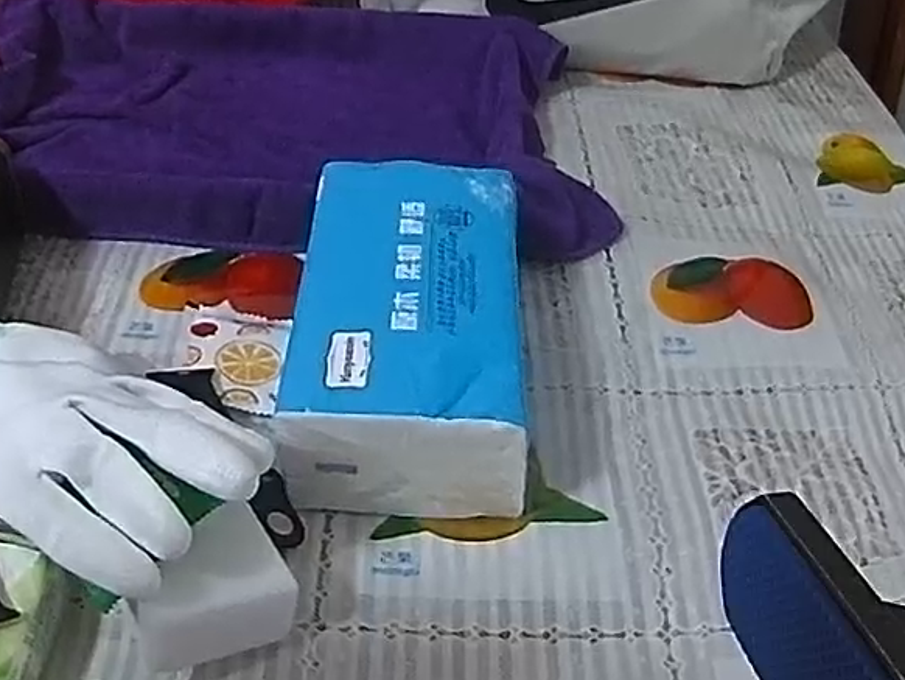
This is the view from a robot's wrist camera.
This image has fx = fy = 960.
depth at the purple towel at column 145, row 120 (cm) ... 58
camera-to-blue tissue pack at column 405, row 414 distance (cm) ... 32
point-to-point distance the purple towel at column 145, row 120–the blue tissue pack at column 405, row 414 (cm) ... 32
width (the blue tissue pack at column 405, row 414) (cm) ... 9
